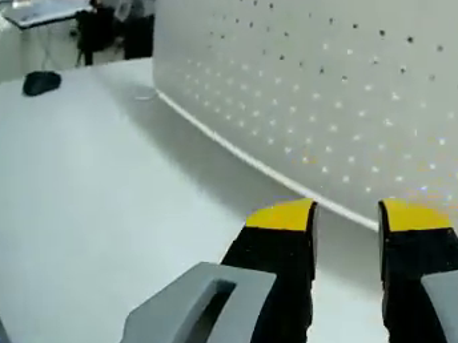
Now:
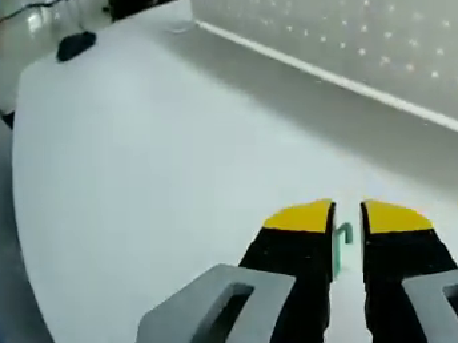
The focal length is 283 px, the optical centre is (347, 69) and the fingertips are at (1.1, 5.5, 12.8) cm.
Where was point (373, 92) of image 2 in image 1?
[318, 197]
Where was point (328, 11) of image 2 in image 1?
[285, 101]
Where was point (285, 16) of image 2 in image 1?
[243, 101]
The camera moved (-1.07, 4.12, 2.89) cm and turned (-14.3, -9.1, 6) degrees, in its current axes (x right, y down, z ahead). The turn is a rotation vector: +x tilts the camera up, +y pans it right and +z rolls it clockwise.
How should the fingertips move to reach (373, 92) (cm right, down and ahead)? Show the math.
In image 1: (318, 197)
Lens distortion: too large to triangulate
Depth ≈ 29.8 cm
Right of the camera = (x - centre x) · depth / focal length = (373 - 347) · 29.8 / 283 = 2.7 cm
Down from the camera = (y - centre y) · depth / focal length = (92 - 69) · 29.8 / 283 = 2.4 cm
Offset = (right, down, depth) - fingertips = (2.7, 2.4, 29.8) - (1.1, 5.5, 12.8) = (1.6, -3.1, 17.0) cm
Is that point where the fingertips would close? no
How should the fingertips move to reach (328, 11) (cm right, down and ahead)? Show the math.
In image 1: (285, 101)
Lens distortion: too large to triangulate
Depth ≈ 29.0 cm
Right of the camera ≈ -2.0 cm
Down from the camera ≈ -6.1 cm
Offset = (right, down, depth) - fingertips = (-2.0, -6.1, 29.0) - (1.1, 5.5, 12.8) = (-3.1, -11.6, 16.2) cm
Is that point where the fingertips would close? no
